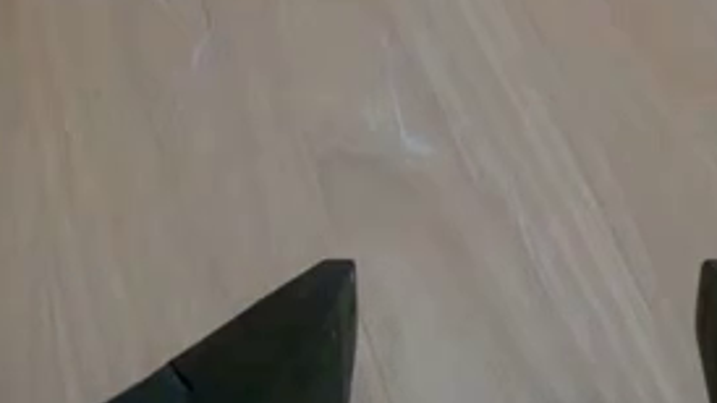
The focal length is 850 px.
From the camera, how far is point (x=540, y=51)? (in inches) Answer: 6.5 in
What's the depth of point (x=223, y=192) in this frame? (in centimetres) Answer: 15.1 cm
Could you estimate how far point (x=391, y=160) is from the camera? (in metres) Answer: 0.154 m
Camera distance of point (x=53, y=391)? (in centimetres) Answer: 13.5 cm
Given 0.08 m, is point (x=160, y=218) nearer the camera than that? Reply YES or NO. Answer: NO
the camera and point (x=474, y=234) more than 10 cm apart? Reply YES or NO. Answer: YES
